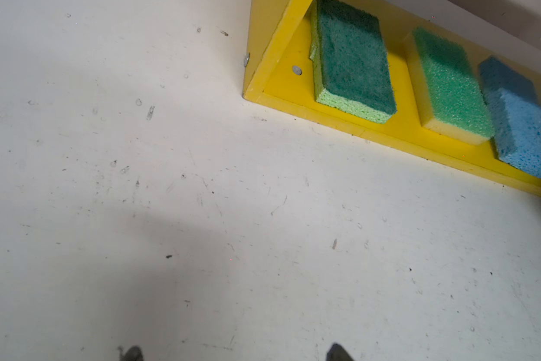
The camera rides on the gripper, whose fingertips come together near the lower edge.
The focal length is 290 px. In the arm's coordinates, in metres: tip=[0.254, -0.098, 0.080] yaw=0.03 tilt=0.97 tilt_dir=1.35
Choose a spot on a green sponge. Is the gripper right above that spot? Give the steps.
Green sponge: pixel (352, 81)
Spot straight below the gripper: (189, 351)
Gap right in the picture: about 0.117 m
Gap up in the picture: about 0.185 m
Picture right, in the arm's axes = (cos(yaw), sin(yaw)) = (cos(0.03), sin(0.03)) = (1.000, 0.030)
Picture up, in the arm's axes = (-sin(yaw), cos(yaw)) = (-0.030, 1.000)
Move = gap right * picture right + gap up * picture up = 0.117 * (1.000, 0.030) + 0.185 * (-0.030, 1.000) = (0.111, 0.189) m
Goal = tip + move = (0.254, -0.098) + (0.111, 0.189) = (0.365, 0.091) m
Distance to move = sqrt(0.111^2 + 0.189^2) = 0.219 m
Lined up (within 0.02 m)? 0.219 >= 0.02, so no
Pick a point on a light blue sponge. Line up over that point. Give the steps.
Light blue sponge: pixel (523, 136)
Spot straight below the gripper: (189, 351)
Gap right in the picture: about 0.332 m
Gap up in the picture: about 0.182 m
Picture right, in the arm's axes = (cos(yaw), sin(yaw)) = (cos(0.03), sin(0.03)) = (1.000, 0.030)
Picture up, in the arm's axes = (-sin(yaw), cos(yaw)) = (-0.030, 1.000)
Move = gap right * picture right + gap up * picture up = 0.332 * (1.000, 0.030) + 0.182 * (-0.030, 1.000) = (0.327, 0.192) m
Goal = tip + move = (0.254, -0.098) + (0.327, 0.192) = (0.581, 0.094) m
Distance to move = sqrt(0.327^2 + 0.192^2) = 0.379 m
Lined up already (within 0.02 m)? 0.379 >= 0.02, so no
